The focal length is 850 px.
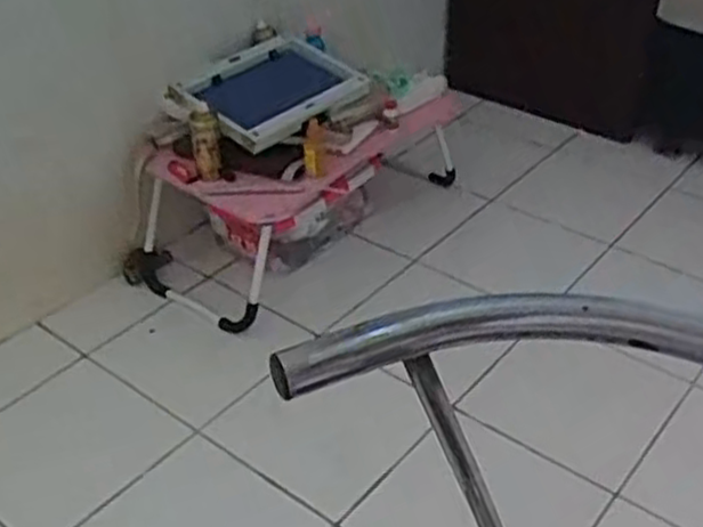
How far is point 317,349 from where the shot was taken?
54.5cm

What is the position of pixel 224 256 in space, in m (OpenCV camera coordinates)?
(-0.288, -0.017, 1.945)

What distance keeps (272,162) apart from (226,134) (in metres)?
0.105

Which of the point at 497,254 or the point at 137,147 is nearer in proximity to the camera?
the point at 137,147

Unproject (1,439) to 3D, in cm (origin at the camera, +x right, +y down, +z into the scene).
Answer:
(-61.1, 30.9, 151.8)

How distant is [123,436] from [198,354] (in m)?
0.209

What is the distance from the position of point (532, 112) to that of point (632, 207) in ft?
1.472

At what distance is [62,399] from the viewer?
5.214 feet

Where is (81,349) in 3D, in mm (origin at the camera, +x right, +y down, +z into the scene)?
(-528, 169, 1693)

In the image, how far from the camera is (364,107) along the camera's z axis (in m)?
1.829

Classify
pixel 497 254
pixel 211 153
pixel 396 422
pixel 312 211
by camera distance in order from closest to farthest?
pixel 396 422
pixel 211 153
pixel 312 211
pixel 497 254

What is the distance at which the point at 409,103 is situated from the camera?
1.926 meters

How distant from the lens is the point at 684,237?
6.687 ft

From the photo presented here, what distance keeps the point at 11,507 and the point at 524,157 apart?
159.6 centimetres

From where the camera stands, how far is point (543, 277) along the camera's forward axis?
2.001 metres

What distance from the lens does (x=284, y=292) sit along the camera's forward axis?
1857 millimetres

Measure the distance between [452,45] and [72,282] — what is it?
1.188 m

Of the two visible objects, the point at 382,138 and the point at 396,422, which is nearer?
the point at 396,422

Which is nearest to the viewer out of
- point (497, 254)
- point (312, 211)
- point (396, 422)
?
point (396, 422)

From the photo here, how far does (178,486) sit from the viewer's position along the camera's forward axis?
1.409 meters

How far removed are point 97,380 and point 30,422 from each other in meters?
0.136

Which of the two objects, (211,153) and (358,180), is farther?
(358,180)

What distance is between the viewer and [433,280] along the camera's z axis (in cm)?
192.8
